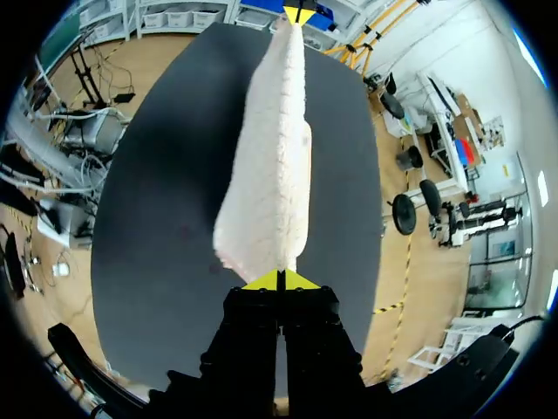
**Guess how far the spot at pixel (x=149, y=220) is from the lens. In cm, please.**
26.9 cm

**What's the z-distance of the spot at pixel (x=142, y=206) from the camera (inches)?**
10.5 in

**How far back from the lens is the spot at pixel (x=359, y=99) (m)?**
0.535 m

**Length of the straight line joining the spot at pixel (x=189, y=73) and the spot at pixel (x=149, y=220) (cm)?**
38.7 cm

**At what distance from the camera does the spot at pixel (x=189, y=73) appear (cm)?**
34.4 cm

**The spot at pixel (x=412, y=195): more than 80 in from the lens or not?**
No

